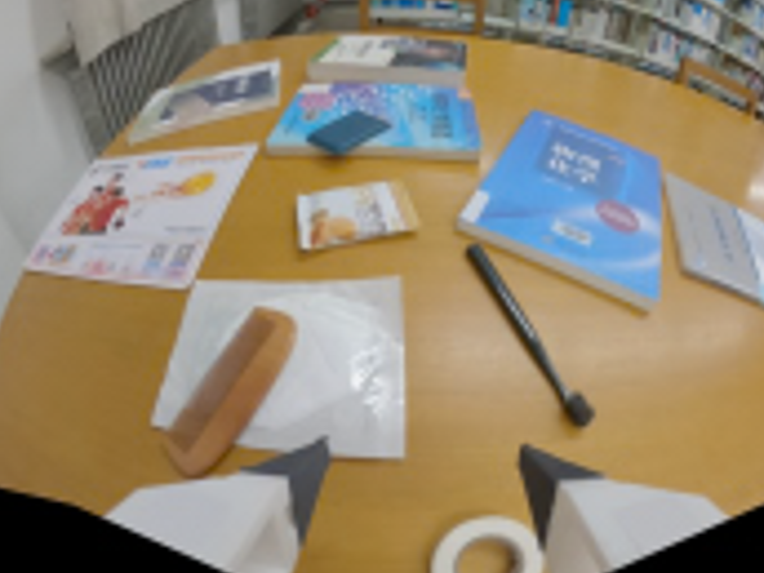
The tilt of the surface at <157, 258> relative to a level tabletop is 0 degrees.
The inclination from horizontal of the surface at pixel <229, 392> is 2 degrees.
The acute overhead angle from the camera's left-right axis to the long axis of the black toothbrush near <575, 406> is 71 degrees.
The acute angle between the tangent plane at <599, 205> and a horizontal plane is 1 degree.
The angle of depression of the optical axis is 53 degrees.
